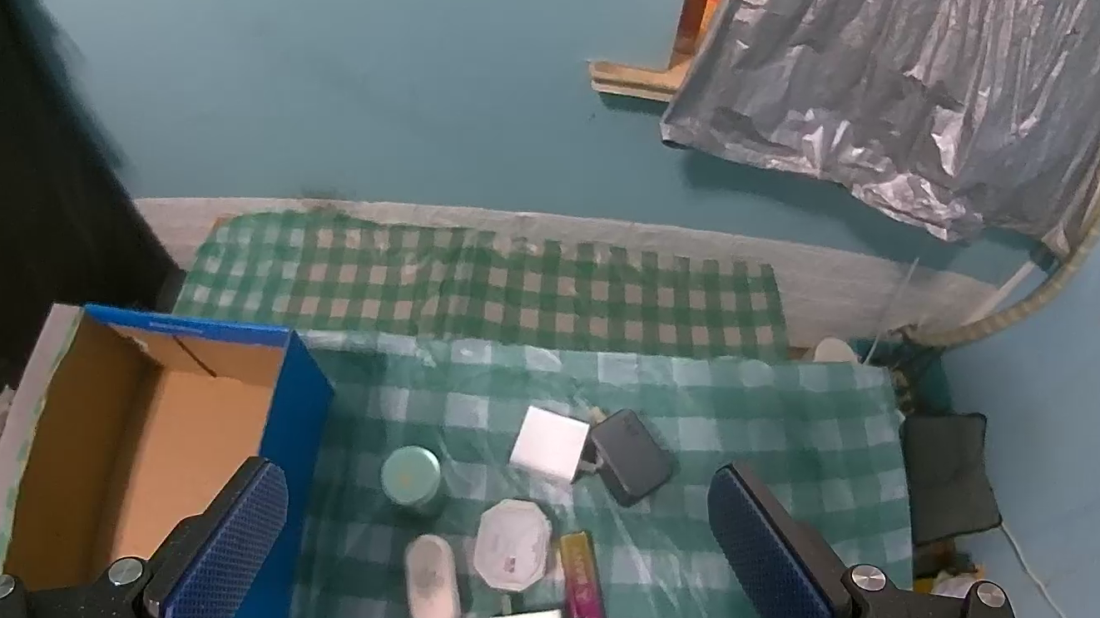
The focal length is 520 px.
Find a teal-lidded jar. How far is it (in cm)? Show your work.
Pixel: (413, 478)
Edge pixels: (382, 465), (447, 491)
Size in pixels = sqrt((447 - 382)^2 + (491 - 465)^2) = 70 px
Physical size ≈ 4.8 cm
Distance = focal length * physical size / size in pixels = 520 * 4.8 / 70 = 35.7 cm
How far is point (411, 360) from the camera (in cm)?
44.4
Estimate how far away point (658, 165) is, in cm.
76.2
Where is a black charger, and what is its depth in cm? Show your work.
Pixel: (629, 456)
Edge pixels: (600, 477), (653, 435)
Size in pixels = sqrt((653 - 600)^2 + (477 - 435)^2) = 68 px
Physical size ≈ 5.1 cm
Distance = focal length * physical size / size in pixels = 520 * 5.1 / 68 = 39.0 cm
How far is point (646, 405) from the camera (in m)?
0.42
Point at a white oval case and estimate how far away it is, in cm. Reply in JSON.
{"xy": [431, 580], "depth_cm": 32.8}
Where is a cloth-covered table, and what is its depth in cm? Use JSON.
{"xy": [725, 615], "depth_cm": 32.3}
